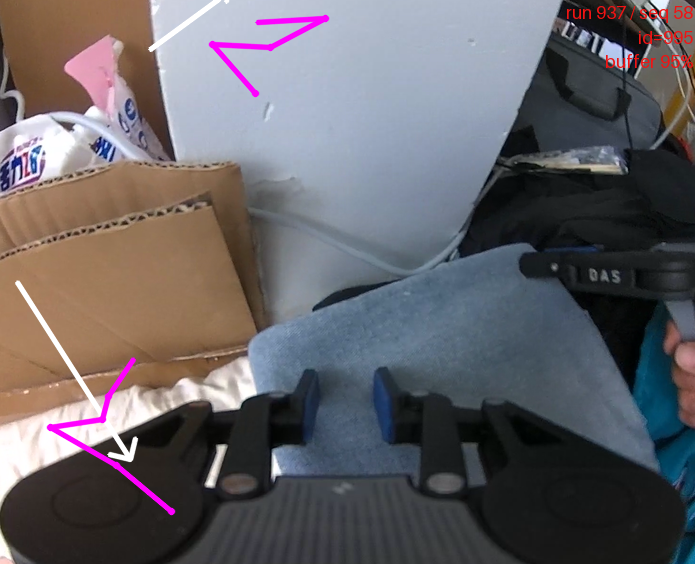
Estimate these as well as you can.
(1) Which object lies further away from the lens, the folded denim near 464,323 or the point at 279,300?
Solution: The point at 279,300.
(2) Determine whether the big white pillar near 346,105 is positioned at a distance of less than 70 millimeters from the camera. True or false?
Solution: False.
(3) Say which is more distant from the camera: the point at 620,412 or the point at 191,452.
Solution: The point at 620,412.
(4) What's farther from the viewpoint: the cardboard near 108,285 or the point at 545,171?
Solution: The point at 545,171.
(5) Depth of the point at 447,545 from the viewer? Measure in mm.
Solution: 40 millimeters.
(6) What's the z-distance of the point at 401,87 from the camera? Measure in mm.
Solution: 160 millimeters.
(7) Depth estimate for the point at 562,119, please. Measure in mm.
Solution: 368 millimeters.
